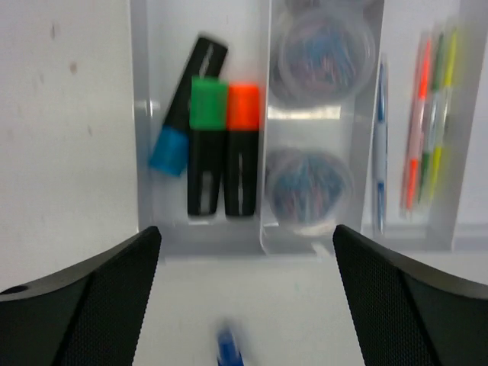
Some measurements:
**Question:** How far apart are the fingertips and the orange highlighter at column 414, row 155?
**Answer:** 0.180 m

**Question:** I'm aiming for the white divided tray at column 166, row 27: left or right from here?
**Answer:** Left

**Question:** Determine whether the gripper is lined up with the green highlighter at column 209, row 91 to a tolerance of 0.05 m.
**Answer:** Yes

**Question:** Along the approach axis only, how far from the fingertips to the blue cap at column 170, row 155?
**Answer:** 0.077 m

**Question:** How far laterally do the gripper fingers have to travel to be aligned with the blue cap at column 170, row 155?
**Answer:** Left: 0.057 m

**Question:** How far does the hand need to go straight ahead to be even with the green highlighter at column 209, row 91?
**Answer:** 0.098 m

